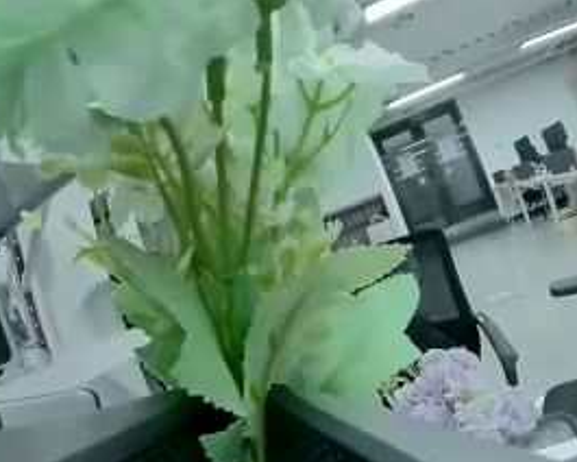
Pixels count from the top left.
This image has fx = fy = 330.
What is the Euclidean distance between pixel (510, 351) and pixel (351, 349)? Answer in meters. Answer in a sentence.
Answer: That's roughly 0.90 m.
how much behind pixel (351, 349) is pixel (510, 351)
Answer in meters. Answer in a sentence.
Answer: Pixel (510, 351) is 0.65 m farther back.
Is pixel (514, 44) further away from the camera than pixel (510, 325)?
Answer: yep
